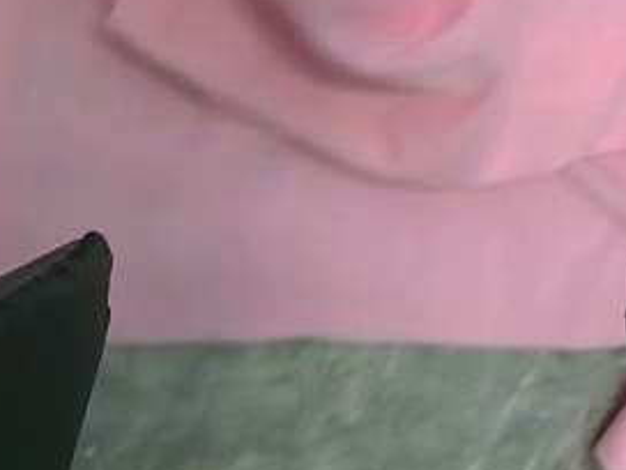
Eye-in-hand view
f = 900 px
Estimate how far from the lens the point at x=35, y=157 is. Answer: Maybe 10.4 in.
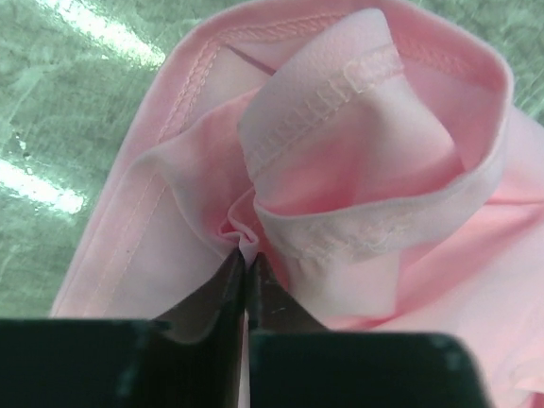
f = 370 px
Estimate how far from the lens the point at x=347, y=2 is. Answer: Maybe 5.2 in.
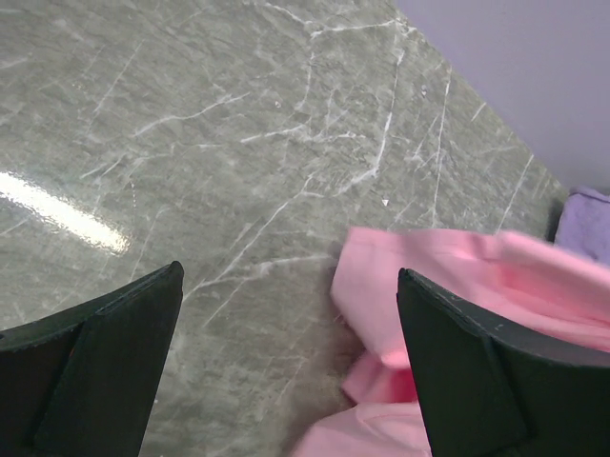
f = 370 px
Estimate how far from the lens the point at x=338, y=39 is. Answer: Maybe 18.6 in.
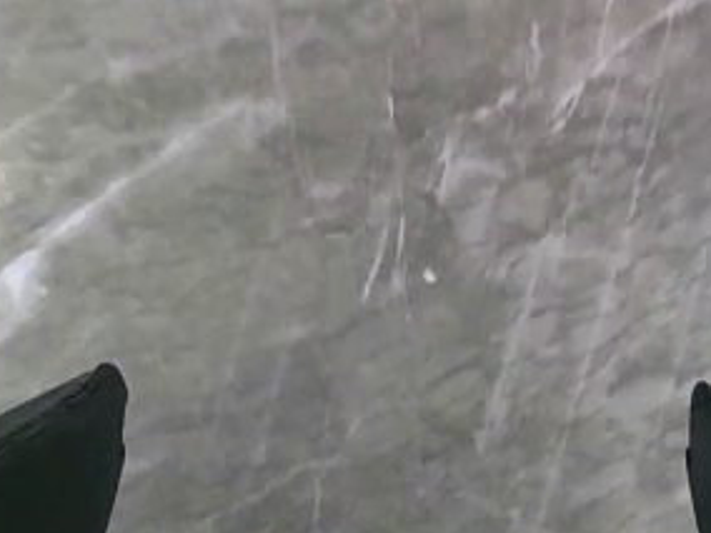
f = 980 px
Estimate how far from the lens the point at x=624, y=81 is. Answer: Maybe 13.3 in.
